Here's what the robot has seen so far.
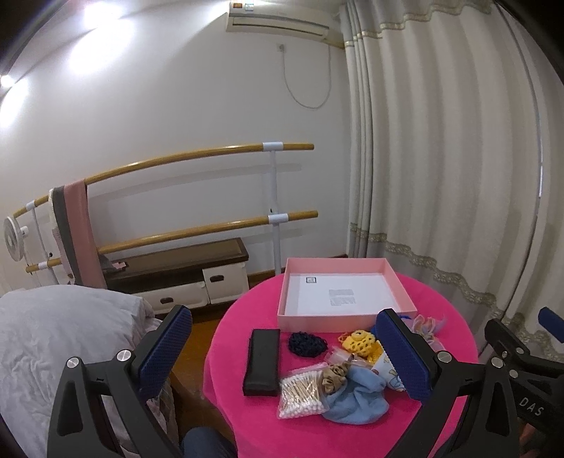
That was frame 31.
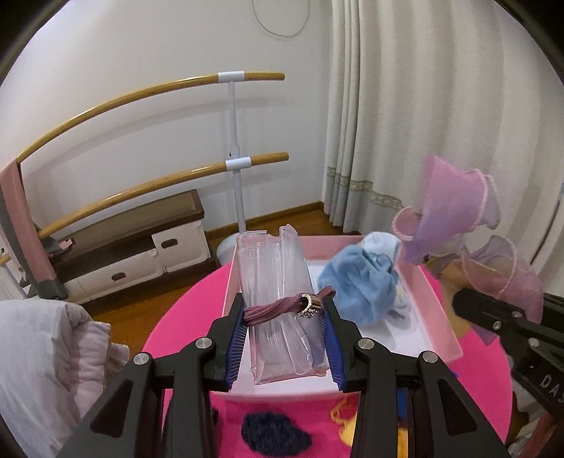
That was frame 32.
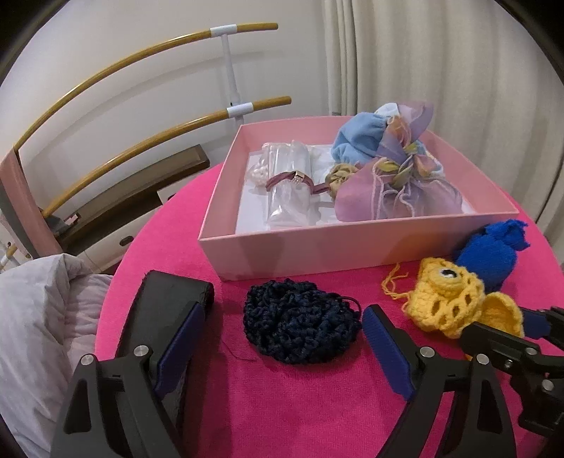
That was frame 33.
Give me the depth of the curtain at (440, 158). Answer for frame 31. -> Roughly 106 cm
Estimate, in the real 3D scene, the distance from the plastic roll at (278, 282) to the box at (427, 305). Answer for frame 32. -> Roughly 29 cm
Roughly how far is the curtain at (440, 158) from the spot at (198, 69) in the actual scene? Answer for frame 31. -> Roughly 178 cm
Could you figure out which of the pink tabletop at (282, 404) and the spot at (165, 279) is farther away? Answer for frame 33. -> The spot at (165, 279)
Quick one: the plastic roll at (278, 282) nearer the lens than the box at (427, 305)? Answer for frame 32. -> Yep
